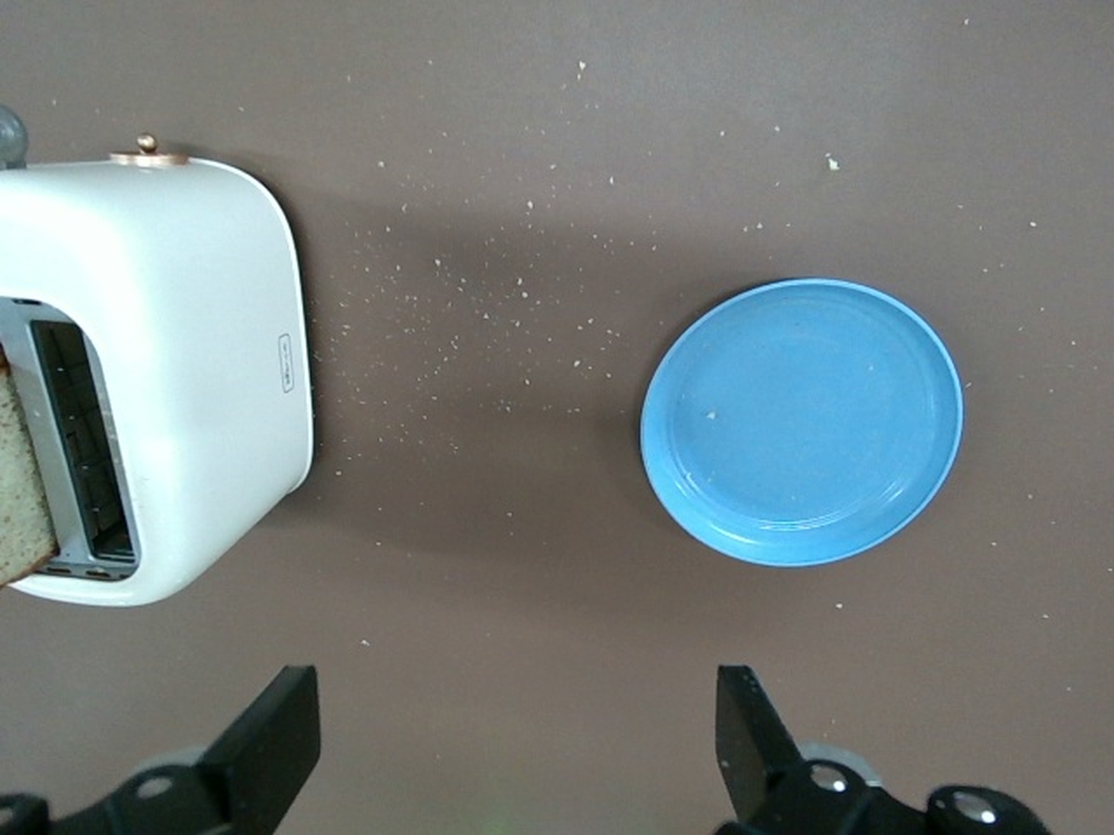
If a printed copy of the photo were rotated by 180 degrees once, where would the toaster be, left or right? right
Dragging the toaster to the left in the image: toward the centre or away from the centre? away from the centre
